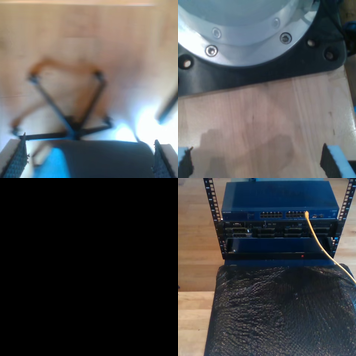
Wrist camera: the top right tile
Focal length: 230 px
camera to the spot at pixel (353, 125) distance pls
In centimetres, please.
17.4 centimetres
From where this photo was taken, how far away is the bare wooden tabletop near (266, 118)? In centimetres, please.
17.2 centimetres
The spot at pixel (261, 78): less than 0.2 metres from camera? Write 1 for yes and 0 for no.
1
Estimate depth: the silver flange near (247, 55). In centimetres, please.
15.2 centimetres
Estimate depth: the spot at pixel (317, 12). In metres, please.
0.159 metres
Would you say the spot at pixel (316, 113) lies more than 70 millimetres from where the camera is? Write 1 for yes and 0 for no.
1
